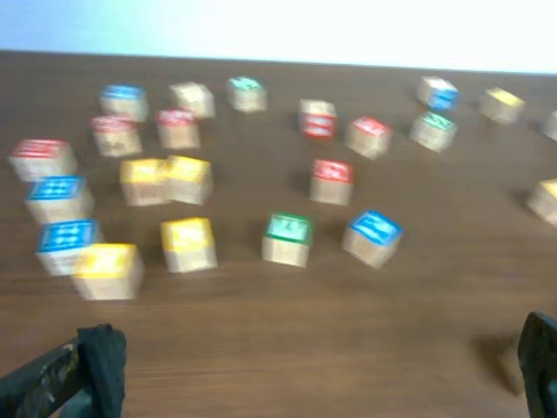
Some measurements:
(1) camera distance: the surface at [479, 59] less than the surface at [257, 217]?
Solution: No.
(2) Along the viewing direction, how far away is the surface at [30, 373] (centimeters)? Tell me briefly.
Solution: Roughly 7.1 centimeters from the viewpoint.
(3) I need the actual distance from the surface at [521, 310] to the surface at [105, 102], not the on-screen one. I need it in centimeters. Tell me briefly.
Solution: About 50.9 centimeters.
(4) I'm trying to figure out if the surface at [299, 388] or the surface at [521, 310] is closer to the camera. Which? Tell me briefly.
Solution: The surface at [299, 388] is nearer the lens.
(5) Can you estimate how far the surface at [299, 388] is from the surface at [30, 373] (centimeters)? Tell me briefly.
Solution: They're about 21.2 centimeters apart.
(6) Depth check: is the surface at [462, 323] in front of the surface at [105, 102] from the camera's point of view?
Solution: Yes.
